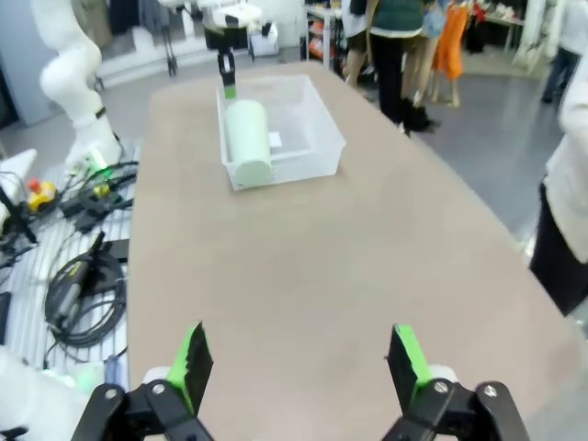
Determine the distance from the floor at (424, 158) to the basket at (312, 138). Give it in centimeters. 24.1 cm.
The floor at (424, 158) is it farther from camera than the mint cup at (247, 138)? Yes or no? Yes.
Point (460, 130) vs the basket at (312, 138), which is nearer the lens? The basket at (312, 138).
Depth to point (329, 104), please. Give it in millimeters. 822 mm.
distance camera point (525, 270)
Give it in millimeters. 439 mm.
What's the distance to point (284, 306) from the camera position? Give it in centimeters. 42.6 cm.
